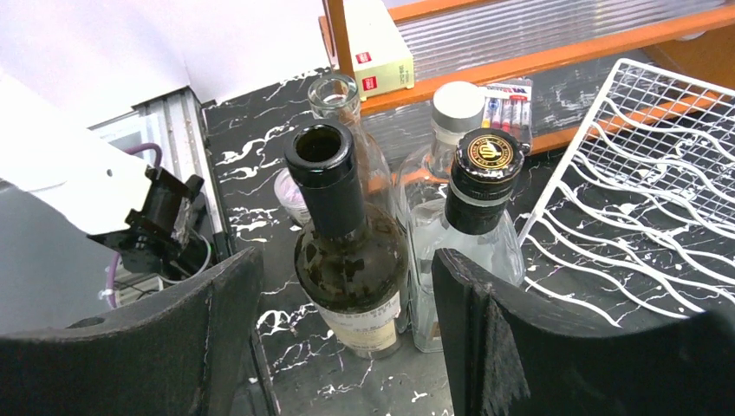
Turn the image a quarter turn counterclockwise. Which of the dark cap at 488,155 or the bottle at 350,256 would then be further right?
the bottle
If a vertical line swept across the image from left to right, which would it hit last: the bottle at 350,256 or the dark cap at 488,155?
the dark cap
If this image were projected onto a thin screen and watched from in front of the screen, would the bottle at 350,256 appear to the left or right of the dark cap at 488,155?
left
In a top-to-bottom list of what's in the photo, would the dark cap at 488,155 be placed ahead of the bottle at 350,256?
yes
